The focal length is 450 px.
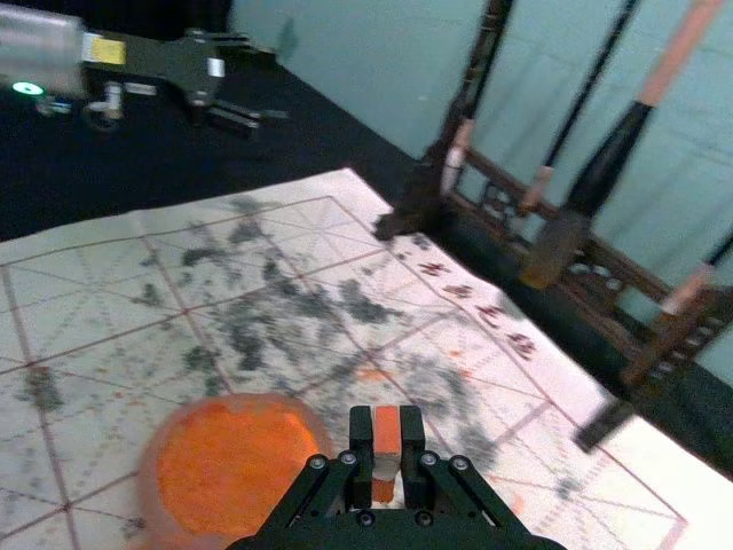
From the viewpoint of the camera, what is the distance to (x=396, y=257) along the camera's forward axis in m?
0.432

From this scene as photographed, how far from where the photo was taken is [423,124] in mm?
578

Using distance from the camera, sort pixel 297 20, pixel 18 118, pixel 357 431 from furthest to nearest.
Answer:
pixel 297 20, pixel 18 118, pixel 357 431

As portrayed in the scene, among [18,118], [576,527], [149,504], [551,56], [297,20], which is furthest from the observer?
[297,20]

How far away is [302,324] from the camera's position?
0.347 m

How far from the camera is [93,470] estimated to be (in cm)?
24.2

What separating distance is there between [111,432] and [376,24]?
56.5 cm

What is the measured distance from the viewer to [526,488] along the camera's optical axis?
27.7cm

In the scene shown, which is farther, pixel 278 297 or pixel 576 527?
pixel 278 297

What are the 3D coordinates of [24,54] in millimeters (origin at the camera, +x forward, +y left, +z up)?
(301, 228, 149)

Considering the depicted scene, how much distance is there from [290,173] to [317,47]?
307 mm

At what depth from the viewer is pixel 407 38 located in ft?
1.843

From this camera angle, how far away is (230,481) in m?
0.226

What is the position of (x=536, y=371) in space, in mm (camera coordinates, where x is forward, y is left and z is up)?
(349, -134, -75)

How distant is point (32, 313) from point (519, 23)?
0.491m

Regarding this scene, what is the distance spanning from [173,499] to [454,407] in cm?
18.2

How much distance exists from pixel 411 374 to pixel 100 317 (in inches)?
8.82

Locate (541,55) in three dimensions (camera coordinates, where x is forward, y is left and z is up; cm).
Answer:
(43.7, -17.3, 21.4)

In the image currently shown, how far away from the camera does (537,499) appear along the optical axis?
27.3 cm

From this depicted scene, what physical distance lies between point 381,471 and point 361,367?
0.582 ft

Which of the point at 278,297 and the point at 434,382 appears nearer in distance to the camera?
the point at 434,382

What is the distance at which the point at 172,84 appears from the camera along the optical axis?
339mm
